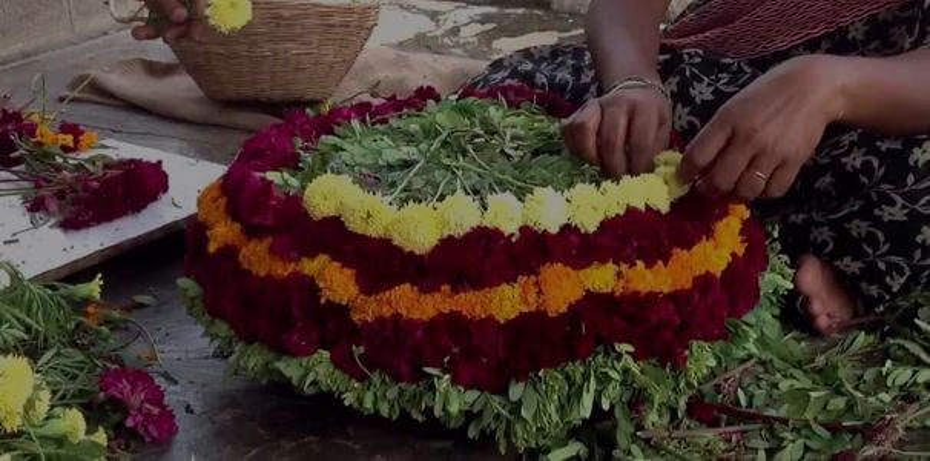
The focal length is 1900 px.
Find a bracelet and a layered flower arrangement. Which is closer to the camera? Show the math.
Bracelet: pixel (637, 85), depth ~ 184.1 cm
Layered flower arrangement: pixel (461, 252), depth ~ 160.1 cm
Compare the depths: 160.1 < 184.1
Closer: layered flower arrangement
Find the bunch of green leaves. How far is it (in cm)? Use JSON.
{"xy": [447, 152], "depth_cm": 176.3}
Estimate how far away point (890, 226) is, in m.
1.87
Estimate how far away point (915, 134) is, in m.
1.83
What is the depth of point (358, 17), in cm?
271.5
